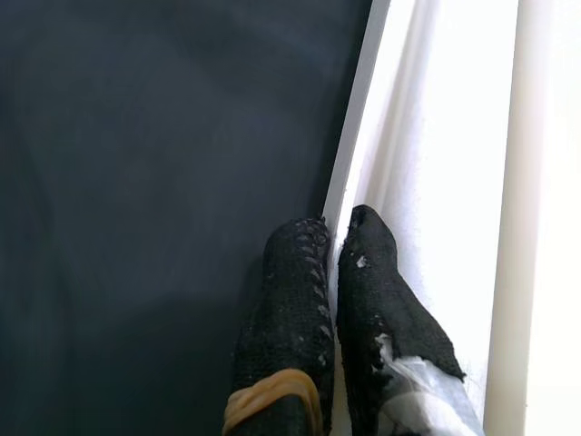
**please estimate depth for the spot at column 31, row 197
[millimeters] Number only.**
103

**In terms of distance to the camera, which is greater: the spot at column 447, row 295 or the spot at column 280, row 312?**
spot at column 447, row 295

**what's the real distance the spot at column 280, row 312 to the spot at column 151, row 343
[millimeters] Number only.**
53

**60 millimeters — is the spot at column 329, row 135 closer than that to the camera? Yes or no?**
no

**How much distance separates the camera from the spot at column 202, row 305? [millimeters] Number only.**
102

